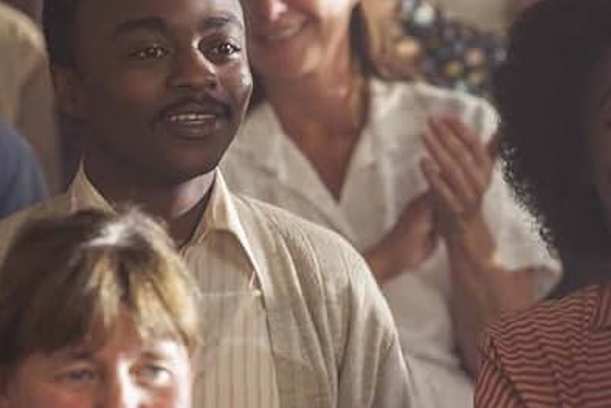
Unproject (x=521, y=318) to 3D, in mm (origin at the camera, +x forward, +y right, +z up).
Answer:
(4330, 237, -126)

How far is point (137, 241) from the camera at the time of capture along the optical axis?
12.4 feet

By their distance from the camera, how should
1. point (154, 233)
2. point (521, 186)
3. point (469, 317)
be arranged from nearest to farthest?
point (154, 233) → point (521, 186) → point (469, 317)

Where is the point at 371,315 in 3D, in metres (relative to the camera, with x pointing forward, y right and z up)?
(4.42, 0.07, -0.12)

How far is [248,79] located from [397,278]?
46.8 inches

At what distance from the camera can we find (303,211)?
546cm

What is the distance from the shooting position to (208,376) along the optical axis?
4302mm

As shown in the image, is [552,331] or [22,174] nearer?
[552,331]

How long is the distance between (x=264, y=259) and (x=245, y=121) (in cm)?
112

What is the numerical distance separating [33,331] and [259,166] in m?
1.75

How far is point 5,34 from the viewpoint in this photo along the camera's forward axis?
6180 mm

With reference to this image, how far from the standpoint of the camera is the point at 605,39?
443 cm

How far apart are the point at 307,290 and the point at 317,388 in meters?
0.11

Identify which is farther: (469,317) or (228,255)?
(469,317)

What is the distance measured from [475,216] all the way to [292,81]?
319 millimetres

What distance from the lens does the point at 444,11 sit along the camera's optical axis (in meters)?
6.65

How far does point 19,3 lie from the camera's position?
23.0 ft

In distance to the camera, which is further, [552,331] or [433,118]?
[433,118]

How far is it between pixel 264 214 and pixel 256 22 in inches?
40.2

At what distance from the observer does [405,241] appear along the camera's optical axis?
5.52 metres

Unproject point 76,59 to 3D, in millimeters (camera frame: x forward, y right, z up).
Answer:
(4402, -254, 160)

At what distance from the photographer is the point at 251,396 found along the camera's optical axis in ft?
14.2

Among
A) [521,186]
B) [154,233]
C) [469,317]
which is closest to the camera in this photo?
[154,233]
